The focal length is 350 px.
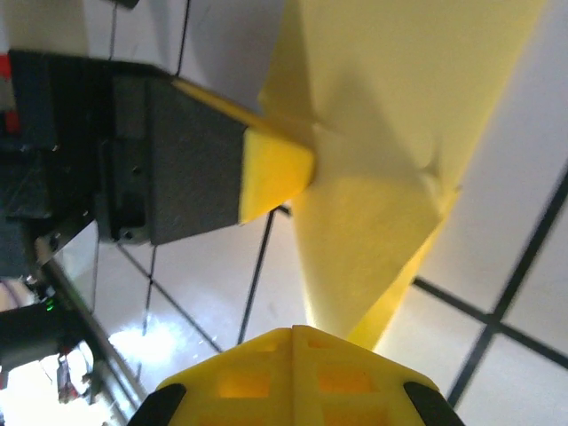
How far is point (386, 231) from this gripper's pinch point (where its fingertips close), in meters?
0.06

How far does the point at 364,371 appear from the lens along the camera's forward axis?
0.224ft

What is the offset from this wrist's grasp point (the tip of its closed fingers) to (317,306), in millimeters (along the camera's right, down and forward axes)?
(13, 5, 62)

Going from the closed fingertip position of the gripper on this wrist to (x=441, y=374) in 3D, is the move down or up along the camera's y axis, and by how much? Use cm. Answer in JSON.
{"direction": "down", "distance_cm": 2.0}

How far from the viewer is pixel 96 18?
0.930 ft

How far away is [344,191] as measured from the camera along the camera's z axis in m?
0.14

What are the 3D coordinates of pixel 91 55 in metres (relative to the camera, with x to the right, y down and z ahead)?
(-0.164, -0.138, 0.297)

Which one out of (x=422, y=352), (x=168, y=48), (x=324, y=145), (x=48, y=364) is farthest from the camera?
(x=48, y=364)

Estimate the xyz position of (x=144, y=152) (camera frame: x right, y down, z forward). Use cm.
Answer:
(-4.8, -2.2, 11.9)

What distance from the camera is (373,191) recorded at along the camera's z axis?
5.18 inches

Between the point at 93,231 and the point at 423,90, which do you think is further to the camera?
the point at 93,231

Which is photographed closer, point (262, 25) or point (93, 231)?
point (262, 25)

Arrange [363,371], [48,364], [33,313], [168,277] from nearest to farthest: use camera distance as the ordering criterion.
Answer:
[363,371] < [168,277] < [33,313] < [48,364]

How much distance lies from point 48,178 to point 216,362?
0.224 ft

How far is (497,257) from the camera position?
106mm

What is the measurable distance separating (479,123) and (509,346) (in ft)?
0.22

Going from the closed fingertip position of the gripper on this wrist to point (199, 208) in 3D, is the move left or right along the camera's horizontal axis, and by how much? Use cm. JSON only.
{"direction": "left", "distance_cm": 3.2}

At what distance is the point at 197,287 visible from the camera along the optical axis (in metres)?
0.22

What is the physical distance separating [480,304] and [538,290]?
17 mm

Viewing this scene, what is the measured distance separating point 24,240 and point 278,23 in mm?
130

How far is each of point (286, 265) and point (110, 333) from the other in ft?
0.80

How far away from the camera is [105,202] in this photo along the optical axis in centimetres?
12.6

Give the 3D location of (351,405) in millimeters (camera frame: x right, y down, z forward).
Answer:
(11, 31, 57)

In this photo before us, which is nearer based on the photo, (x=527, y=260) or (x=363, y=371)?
(x=363, y=371)

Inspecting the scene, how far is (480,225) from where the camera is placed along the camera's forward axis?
0.355 ft

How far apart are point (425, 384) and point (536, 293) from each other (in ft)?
0.20

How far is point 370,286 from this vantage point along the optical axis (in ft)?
0.44
